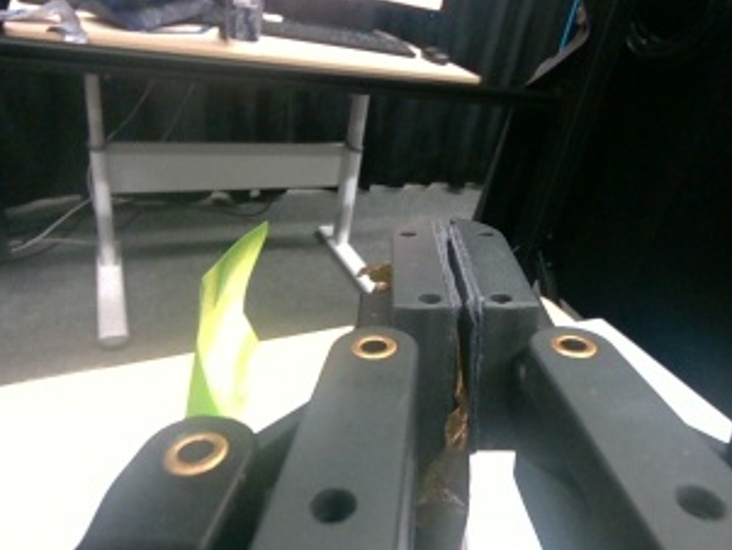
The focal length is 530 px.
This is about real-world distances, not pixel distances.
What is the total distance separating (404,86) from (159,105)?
0.97 m

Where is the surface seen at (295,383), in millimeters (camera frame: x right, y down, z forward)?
(-56, 88, 435)

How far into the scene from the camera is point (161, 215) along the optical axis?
1988 mm

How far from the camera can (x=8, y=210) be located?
1796mm

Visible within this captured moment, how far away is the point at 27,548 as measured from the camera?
282 mm

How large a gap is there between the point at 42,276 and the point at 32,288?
0.213ft

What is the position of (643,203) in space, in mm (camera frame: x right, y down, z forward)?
(656, -170, 1199)

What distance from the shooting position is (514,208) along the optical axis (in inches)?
54.88

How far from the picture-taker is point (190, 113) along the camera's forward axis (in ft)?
6.11

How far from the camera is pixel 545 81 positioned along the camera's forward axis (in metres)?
1.24

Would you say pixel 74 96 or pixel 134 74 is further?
pixel 74 96

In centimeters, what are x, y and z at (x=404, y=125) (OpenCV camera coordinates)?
(17.7, -66.3, 234.1)

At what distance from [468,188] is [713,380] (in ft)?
5.91

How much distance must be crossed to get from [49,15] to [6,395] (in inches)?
34.61

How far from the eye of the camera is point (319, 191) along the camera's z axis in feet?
7.87

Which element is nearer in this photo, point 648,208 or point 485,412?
point 485,412

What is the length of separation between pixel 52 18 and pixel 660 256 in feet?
4.33

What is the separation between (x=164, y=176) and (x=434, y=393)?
1.67 m

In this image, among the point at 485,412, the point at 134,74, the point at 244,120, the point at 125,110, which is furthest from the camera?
the point at 244,120

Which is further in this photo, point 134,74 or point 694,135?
point 694,135

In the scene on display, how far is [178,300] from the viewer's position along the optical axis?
156.7 centimetres

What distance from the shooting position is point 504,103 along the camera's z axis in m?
1.22

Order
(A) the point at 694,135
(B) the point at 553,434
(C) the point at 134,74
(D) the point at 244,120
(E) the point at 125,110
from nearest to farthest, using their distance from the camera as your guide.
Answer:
(B) the point at 553,434 → (C) the point at 134,74 → (A) the point at 694,135 → (E) the point at 125,110 → (D) the point at 244,120
